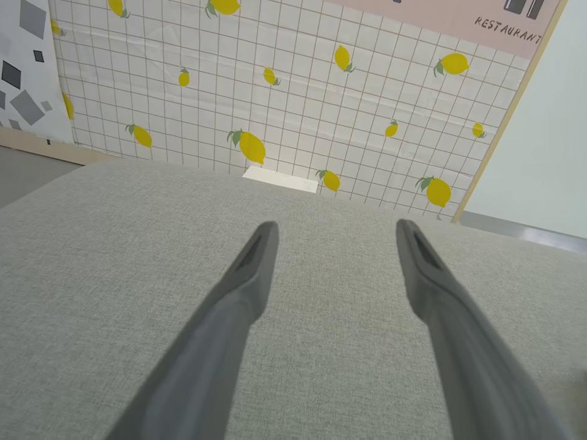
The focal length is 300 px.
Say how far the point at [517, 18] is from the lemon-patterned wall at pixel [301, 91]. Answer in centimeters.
53.6 cm
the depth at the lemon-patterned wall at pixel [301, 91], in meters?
0.783 m
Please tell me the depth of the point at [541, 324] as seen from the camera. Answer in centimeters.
26.1 cm
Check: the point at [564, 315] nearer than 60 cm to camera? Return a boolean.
True
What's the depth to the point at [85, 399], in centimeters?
16.9 cm
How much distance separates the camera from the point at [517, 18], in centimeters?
61.1 cm
